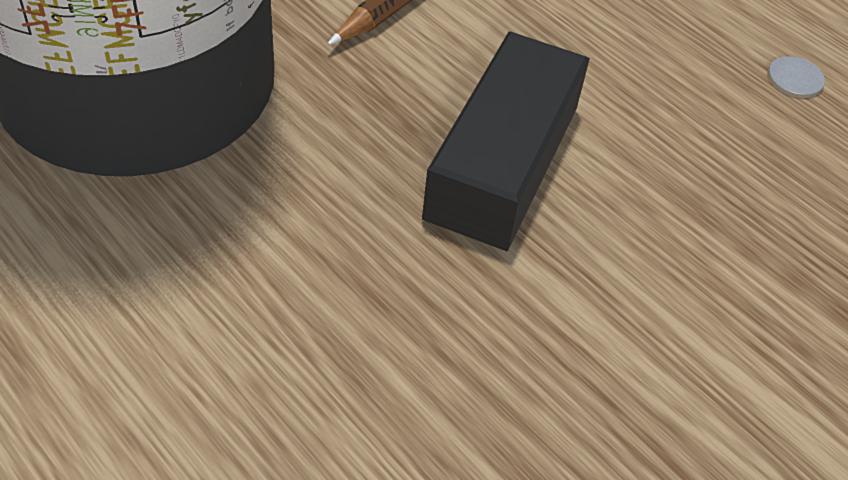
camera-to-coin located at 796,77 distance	348 mm
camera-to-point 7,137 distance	308 mm
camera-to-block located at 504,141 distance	288 mm
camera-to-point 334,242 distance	292 mm
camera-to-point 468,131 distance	290 mm
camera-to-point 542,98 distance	300 mm
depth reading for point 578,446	258 mm
